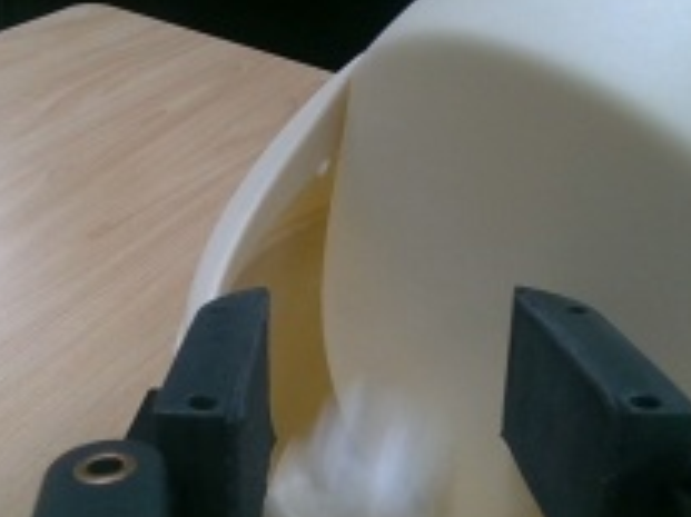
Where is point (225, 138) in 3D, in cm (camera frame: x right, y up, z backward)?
(-8.0, 7.9, -48.2)

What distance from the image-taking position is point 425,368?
0.13 metres

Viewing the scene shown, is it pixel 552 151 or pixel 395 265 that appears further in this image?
pixel 395 265

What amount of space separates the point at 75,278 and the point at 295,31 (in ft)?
2.98

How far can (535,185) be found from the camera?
11.5 cm

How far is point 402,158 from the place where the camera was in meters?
0.13

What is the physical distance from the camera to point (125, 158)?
0.45 metres

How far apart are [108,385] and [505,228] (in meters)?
0.22

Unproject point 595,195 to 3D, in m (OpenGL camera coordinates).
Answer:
(0.037, 0.009, -0.109)

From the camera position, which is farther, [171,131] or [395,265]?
[171,131]

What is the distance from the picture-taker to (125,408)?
28.6 centimetres

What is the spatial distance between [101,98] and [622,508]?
49.6cm

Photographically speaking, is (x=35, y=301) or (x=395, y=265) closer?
(x=395, y=265)

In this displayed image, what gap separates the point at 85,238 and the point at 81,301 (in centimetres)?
5.2

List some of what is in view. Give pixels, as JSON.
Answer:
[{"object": "blurred white scrap", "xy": [365, 465]}]

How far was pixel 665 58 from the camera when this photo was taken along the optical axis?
0.343ft

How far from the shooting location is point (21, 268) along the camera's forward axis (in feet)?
1.14

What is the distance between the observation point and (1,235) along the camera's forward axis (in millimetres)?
368
